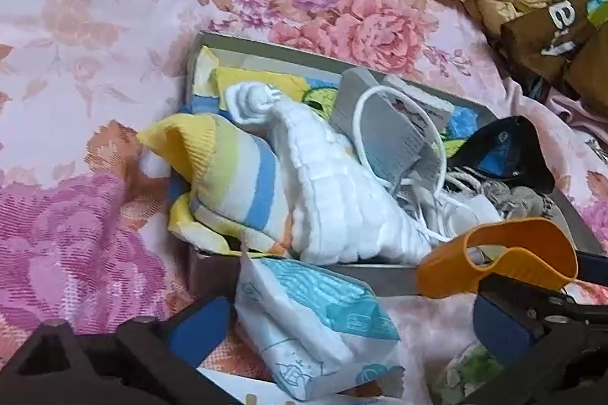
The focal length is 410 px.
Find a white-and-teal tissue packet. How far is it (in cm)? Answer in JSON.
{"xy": [318, 327], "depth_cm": 14.8}
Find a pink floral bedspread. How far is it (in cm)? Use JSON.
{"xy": [51, 29], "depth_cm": 18.7}
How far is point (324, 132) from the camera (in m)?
0.21
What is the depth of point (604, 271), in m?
0.22
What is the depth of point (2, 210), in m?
0.12
